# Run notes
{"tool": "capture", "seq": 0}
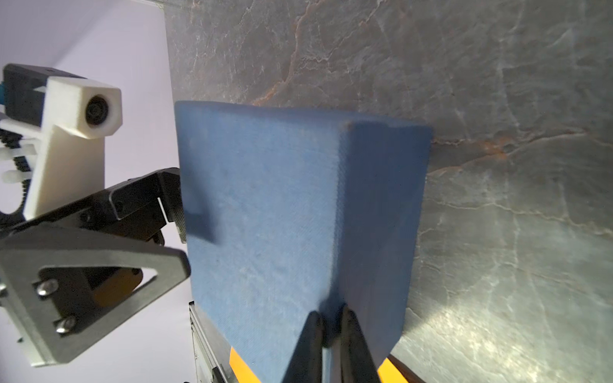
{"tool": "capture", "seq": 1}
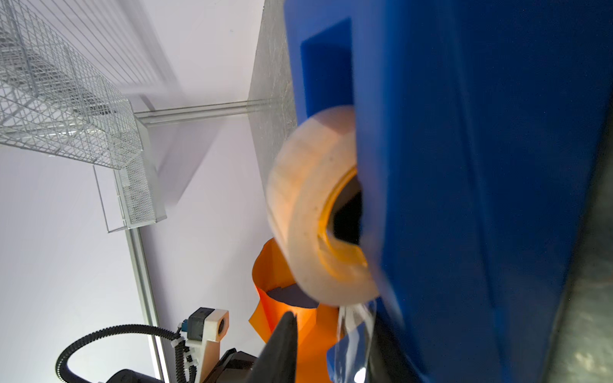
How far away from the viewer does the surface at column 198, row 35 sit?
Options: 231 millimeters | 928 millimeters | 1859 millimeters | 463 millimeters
463 millimeters

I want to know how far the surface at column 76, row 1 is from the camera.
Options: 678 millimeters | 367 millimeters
367 millimeters

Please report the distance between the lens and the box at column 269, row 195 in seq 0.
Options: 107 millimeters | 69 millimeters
107 millimeters

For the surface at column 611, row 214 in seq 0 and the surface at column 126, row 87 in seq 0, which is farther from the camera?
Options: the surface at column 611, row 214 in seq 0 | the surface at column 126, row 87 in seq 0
the surface at column 126, row 87 in seq 0

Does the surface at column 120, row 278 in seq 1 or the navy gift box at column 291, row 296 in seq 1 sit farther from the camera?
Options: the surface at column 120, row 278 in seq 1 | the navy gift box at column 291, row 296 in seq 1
the surface at column 120, row 278 in seq 1

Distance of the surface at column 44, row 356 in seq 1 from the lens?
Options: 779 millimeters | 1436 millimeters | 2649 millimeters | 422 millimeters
779 millimeters

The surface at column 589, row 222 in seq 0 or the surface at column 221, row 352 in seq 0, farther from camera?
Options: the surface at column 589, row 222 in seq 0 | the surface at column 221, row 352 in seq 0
the surface at column 221, row 352 in seq 0

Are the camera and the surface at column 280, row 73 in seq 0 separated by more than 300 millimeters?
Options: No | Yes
No

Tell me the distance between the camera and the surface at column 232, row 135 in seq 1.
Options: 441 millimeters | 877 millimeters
877 millimeters

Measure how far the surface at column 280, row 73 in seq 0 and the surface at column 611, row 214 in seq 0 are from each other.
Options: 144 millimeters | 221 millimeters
221 millimeters

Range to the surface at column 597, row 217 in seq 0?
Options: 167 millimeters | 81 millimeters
81 millimeters

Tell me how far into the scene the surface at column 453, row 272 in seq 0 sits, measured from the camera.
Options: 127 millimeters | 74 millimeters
127 millimeters

